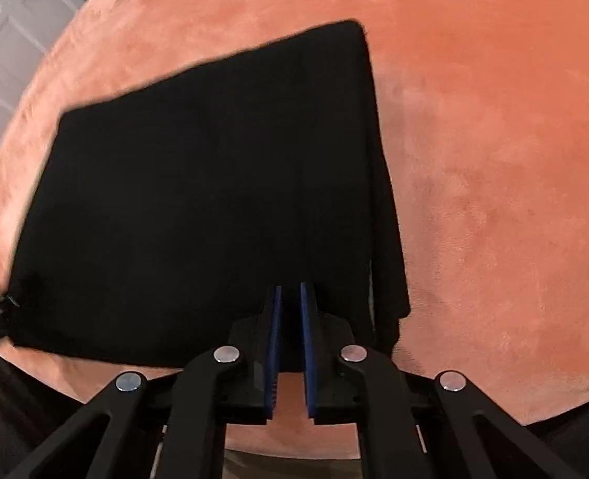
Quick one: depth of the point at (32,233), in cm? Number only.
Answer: 20.5
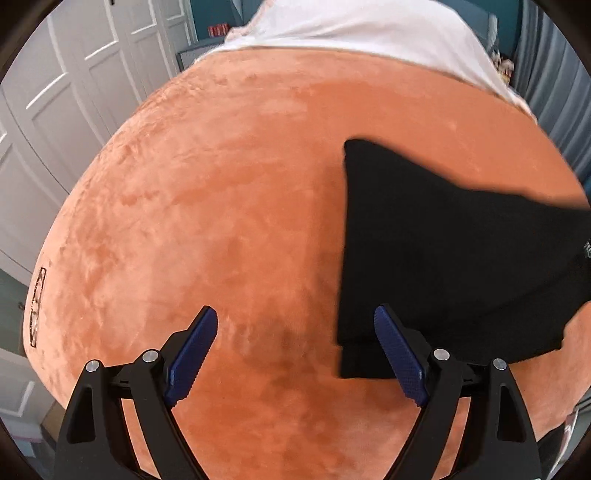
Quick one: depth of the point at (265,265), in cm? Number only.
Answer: 19.6
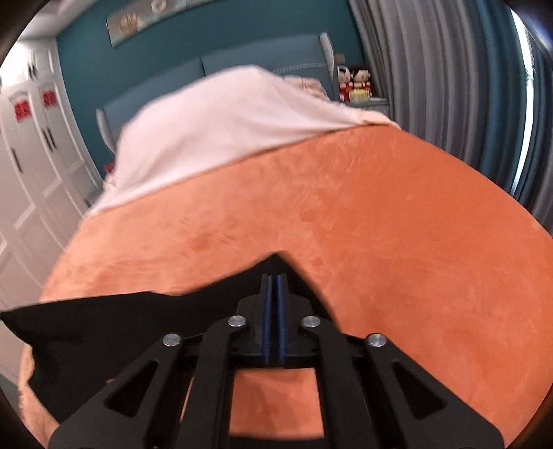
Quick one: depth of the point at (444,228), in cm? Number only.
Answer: 32.1
